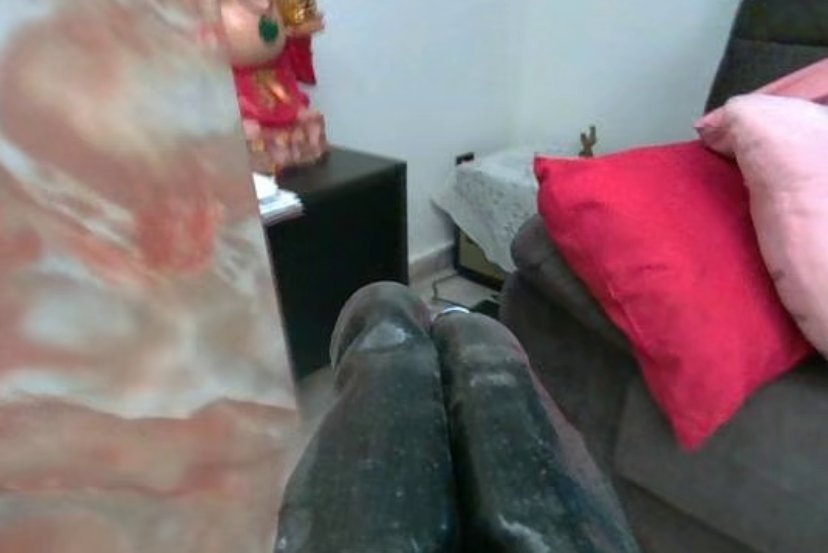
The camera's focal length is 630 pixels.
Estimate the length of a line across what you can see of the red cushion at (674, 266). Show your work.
Physical size ~ 20.7 cm
Endpoints: (607, 309), (750, 219)
Size in pixels = sqrt((750 - 607)**2 + (309 - 219)**2) = 169 px
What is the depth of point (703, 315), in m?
0.68
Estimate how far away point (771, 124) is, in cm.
71.1
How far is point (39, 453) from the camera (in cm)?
22.6
